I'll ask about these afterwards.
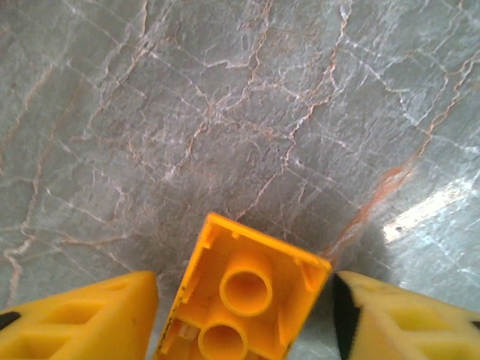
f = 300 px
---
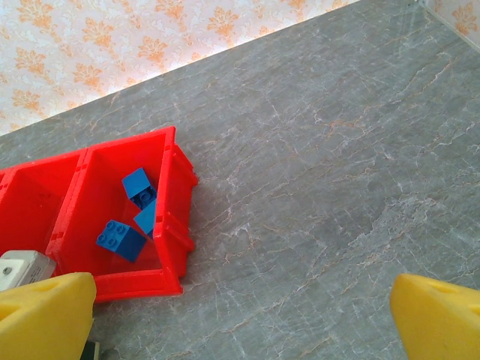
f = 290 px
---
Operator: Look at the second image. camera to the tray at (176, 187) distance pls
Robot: approximately 13.2 in
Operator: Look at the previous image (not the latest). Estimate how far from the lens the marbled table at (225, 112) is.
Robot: approximately 3.5 in
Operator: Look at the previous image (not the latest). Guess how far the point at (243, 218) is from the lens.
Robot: approximately 3.7 in
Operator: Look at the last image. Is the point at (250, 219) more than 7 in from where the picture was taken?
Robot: yes
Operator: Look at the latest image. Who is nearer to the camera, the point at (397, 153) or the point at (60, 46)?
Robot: the point at (397, 153)
